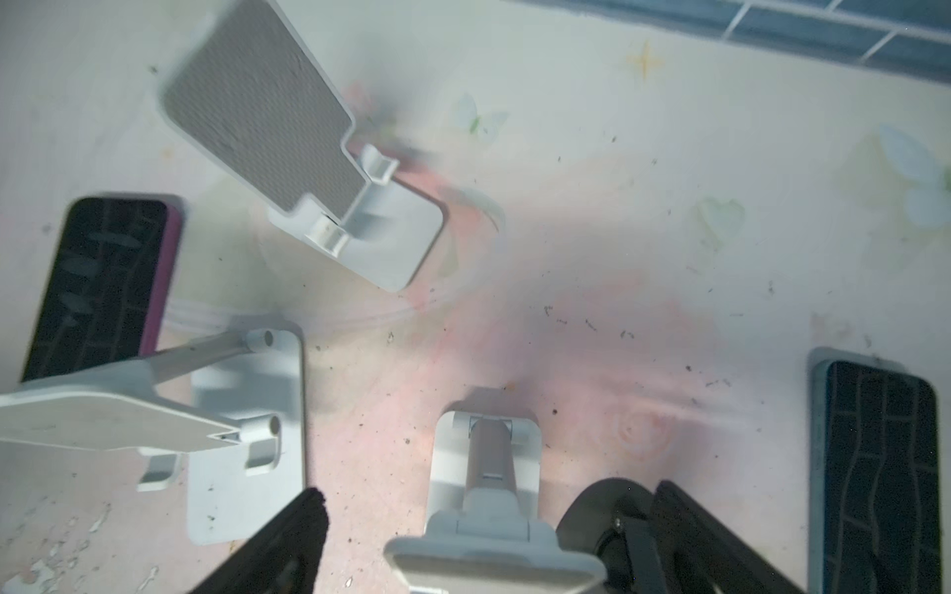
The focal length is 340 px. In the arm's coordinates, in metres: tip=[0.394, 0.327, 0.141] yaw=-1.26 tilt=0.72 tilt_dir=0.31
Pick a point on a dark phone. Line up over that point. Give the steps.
Dark phone: at (114, 263)
Spot straight below the gripper: (480, 447)
Gap right in the picture ≈ -0.242 m
Gap up in the picture ≈ 0.112 m
Picture right, in the arm's axes = (cos(yaw), sin(yaw)) = (cos(-1.26), sin(-1.26)) = (0.306, -0.952)
Picture up, in the arm's axes = (-sin(yaw), cos(yaw)) = (0.952, 0.306)
Move = gap right × picture right + gap up × picture up = -0.242 × (0.306, -0.952) + 0.112 × (0.952, 0.306) = (0.033, 0.265) m
Goal = tip + move = (0.394, 0.327) + (0.033, 0.265) = (0.427, 0.592) m
Distance to move = √(0.033² + 0.265²) = 0.267 m
Already lined up (within 0.02 m)? 0.267 ≥ 0.02, so no
